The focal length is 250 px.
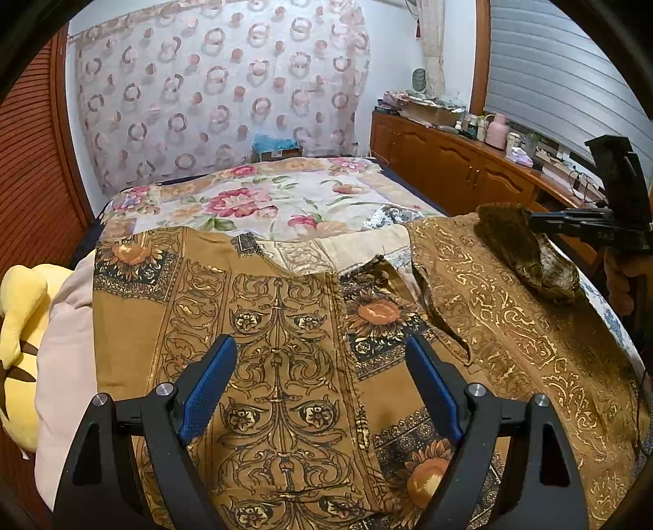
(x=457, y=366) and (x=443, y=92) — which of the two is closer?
(x=457, y=366)

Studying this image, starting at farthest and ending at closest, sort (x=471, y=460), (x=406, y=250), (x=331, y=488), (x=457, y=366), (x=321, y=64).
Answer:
(x=321, y=64) > (x=406, y=250) > (x=457, y=366) > (x=331, y=488) > (x=471, y=460)

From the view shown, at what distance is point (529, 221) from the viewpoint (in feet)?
0.679

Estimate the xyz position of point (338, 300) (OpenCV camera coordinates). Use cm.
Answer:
(1.4, 1.9, 19.9)

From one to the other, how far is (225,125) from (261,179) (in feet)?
2.905

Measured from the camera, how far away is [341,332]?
17.8 cm

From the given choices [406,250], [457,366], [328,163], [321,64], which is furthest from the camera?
[321,64]

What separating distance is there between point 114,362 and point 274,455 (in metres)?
0.114

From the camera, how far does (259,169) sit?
114.1 centimetres

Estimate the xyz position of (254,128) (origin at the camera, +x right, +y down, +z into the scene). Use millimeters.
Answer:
(-495, -1099, 1607)

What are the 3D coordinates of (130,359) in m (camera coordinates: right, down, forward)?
(-0.119, 0.052, 0.119)

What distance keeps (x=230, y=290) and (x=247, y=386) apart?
80 mm

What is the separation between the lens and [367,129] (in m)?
1.909

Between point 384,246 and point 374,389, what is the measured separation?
15.6 centimetres

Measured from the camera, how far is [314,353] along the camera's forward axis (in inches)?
6.45

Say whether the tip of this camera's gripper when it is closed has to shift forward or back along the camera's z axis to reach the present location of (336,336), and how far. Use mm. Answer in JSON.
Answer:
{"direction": "forward", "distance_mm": 44}

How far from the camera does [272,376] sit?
0.494 feet

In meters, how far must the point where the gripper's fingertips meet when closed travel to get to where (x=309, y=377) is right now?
0.038

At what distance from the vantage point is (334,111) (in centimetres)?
167.6

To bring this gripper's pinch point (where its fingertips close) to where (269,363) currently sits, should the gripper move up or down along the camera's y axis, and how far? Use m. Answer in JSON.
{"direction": "down", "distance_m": 0.022}

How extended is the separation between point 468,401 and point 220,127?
6.467 ft

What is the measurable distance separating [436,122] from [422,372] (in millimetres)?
1740

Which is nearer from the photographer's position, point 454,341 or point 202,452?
point 202,452

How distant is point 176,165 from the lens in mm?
1529

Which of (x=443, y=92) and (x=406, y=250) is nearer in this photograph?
(x=406, y=250)

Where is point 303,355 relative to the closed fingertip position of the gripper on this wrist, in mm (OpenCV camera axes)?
(-11, 18, 32)

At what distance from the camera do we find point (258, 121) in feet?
5.197
